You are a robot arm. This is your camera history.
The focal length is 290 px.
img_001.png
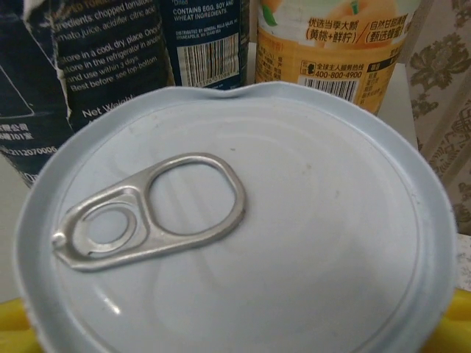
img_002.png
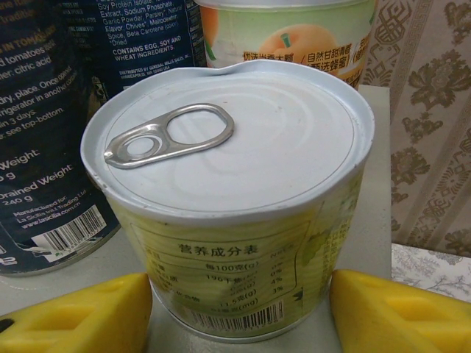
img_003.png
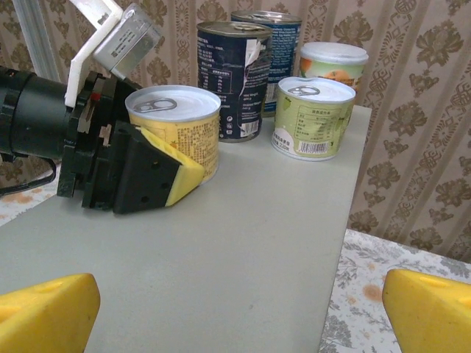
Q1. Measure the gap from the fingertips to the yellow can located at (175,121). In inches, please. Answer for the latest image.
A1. The gap is 5.5 inches.

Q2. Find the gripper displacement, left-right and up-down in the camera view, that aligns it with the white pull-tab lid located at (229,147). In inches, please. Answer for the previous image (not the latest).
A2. Move 0.1 inches left and 1.9 inches up.

